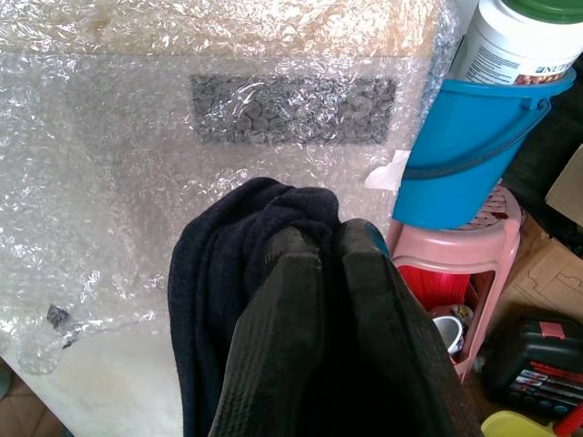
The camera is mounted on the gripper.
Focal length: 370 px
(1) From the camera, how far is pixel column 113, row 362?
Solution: 0.468 meters
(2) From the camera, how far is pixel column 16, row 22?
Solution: 0.220 meters
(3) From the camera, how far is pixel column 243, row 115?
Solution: 0.248 meters
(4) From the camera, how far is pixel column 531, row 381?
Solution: 0.741 meters
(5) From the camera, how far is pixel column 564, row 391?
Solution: 0.740 meters
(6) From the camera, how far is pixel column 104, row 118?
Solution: 0.247 meters
